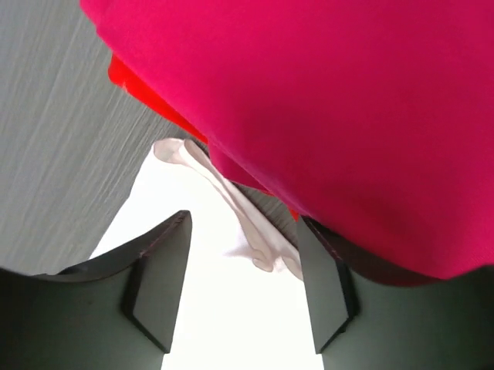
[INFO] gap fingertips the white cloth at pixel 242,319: 10.9 centimeters
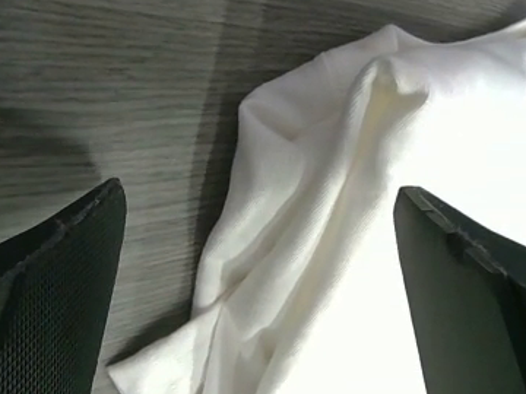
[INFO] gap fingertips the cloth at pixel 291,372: 6.8 centimeters
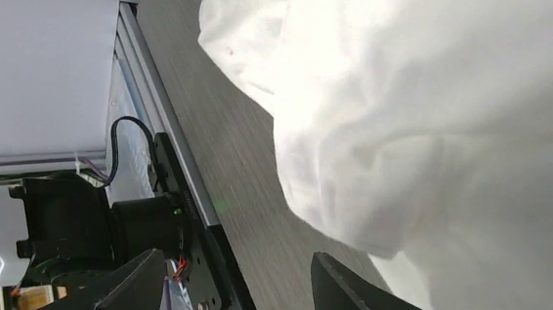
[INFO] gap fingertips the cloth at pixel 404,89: 9.2 centimeters
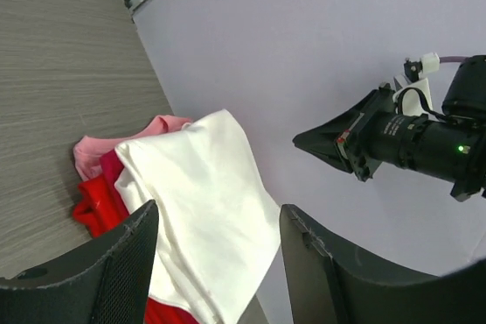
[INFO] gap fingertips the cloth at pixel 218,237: 24.2 centimeters
